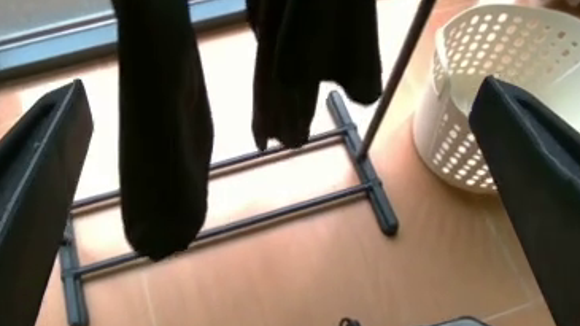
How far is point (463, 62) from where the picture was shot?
1.36m

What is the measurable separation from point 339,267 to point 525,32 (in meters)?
0.71

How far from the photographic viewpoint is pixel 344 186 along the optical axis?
52.52 inches

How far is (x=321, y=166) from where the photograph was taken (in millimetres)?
1356

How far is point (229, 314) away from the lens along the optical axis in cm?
118.0

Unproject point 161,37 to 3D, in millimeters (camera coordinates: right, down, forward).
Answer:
(-102, -99, 396)

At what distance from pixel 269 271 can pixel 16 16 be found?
93.4 centimetres

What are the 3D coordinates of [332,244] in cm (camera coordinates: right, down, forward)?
(9.9, 18.9, 126.6)

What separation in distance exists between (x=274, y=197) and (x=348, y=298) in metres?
0.29

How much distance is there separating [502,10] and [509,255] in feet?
1.89

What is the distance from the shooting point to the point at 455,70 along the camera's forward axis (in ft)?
4.57

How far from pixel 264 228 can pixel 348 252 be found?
0.21 meters

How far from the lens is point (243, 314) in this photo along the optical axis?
1182 millimetres

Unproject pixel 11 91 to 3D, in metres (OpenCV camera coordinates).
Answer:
(-0.773, -0.198, 1.367)

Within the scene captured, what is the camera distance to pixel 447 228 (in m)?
1.30

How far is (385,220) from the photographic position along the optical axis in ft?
4.19

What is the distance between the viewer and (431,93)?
115.0 cm

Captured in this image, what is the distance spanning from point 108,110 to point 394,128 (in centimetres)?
77.6
